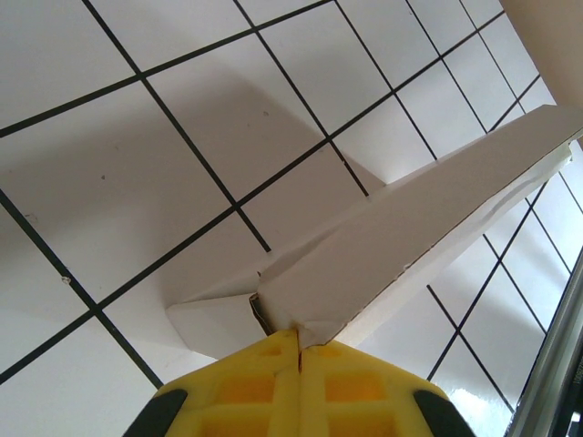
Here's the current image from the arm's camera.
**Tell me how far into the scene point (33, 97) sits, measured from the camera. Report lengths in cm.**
The camera is 19.2 cm from point (33, 97).

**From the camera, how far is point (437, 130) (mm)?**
The camera is 357 mm from point (437, 130).

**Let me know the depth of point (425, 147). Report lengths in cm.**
Estimated at 34.3 cm.

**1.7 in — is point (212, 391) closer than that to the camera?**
no

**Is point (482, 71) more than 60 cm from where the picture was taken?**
no

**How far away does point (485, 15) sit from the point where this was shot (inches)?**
I'd estimate 17.9 in.

